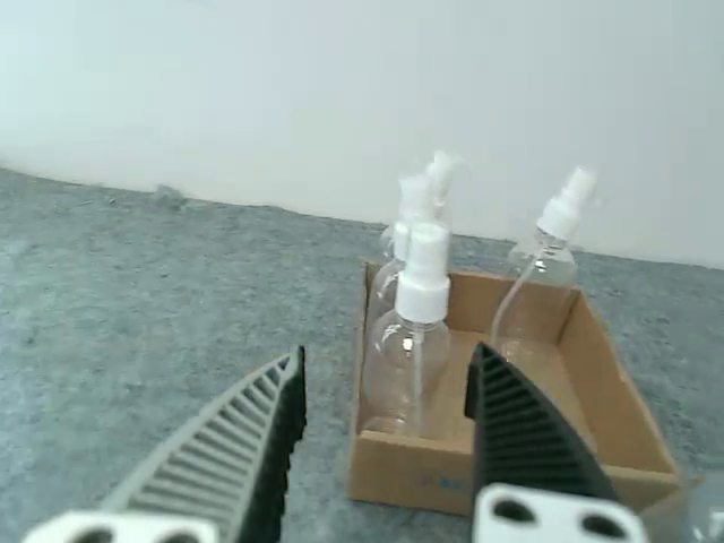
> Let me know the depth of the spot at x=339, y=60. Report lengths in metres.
0.450 metres
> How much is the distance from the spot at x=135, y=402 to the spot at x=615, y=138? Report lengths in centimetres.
45.1 centimetres
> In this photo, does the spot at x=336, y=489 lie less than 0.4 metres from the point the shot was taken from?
yes
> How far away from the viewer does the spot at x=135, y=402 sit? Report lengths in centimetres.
31.6 centimetres
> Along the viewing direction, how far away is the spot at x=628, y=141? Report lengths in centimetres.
46.9 centimetres
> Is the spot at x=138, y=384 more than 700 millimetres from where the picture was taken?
no
